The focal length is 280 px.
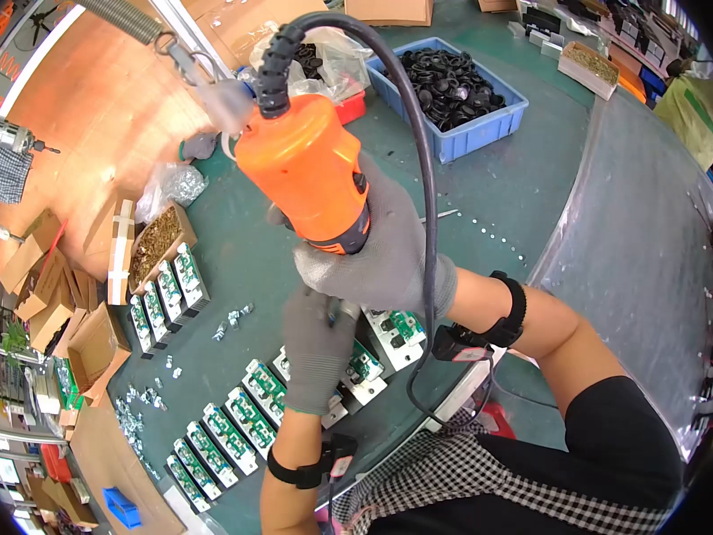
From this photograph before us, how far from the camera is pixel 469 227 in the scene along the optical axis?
15.46 inches

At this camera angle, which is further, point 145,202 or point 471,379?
point 145,202

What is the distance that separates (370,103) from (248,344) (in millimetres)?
538

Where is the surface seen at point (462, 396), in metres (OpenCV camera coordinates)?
(0.167, 0.200, 0.370)

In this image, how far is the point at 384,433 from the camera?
0.34 meters

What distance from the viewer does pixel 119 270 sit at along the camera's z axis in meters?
0.45

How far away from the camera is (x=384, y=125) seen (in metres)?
0.49

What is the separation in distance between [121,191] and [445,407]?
3.071 ft

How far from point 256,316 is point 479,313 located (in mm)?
358

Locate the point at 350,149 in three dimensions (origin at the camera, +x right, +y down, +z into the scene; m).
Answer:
(-0.002, -0.044, 0.095)

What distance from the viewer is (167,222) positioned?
1.754ft

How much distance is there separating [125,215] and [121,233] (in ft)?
0.23

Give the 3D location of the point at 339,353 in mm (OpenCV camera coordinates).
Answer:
(-17, 86, 265)

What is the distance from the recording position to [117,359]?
1.448ft

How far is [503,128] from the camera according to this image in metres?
0.40

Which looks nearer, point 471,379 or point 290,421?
point 290,421

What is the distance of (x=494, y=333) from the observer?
0.22m

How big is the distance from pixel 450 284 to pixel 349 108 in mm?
428

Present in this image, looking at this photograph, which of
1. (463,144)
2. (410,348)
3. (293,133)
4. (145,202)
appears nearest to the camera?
(293,133)

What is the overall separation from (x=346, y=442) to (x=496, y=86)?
617 mm

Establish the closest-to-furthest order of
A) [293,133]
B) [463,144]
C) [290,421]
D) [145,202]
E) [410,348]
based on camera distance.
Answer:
[293,133], [290,421], [410,348], [463,144], [145,202]

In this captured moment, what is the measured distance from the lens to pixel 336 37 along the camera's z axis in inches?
16.77
